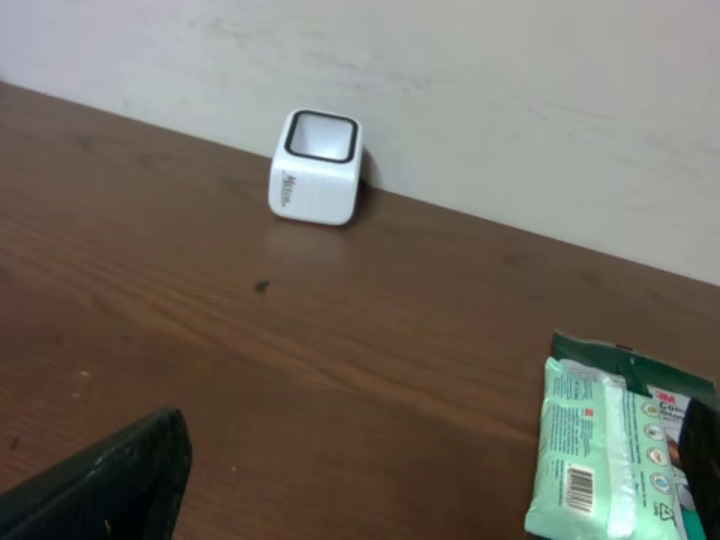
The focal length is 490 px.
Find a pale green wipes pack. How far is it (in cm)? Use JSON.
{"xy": [602, 482], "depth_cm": 26.9}
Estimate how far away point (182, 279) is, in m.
0.392
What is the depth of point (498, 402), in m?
0.349
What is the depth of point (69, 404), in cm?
27.5
